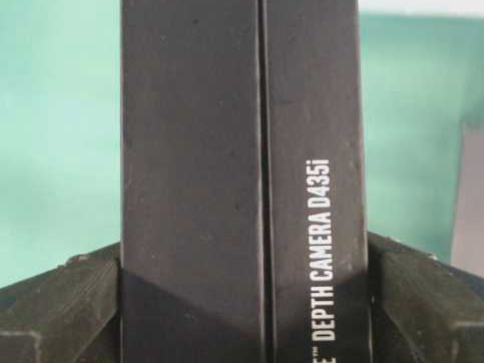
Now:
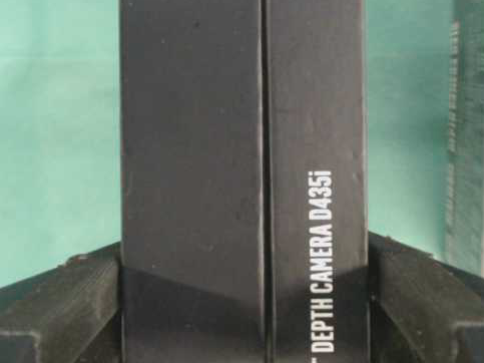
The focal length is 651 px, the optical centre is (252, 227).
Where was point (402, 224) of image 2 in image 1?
hidden
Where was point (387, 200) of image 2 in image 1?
hidden
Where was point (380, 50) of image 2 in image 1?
[404, 176]
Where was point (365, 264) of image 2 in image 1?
moved
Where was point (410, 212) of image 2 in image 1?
hidden
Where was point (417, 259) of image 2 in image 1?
on the gripper
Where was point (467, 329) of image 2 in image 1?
on the gripper
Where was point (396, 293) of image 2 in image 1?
on the gripper
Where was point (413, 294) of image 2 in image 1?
on the gripper
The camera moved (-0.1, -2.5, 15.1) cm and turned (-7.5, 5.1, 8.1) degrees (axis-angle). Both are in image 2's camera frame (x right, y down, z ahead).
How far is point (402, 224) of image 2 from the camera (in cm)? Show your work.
Same point in image 1: hidden, so can't triangulate
Estimated depth ~ 28.9 cm
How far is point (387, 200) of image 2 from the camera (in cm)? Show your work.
Same point in image 1: hidden, so can't triangulate
Estimated depth ~ 28.7 cm
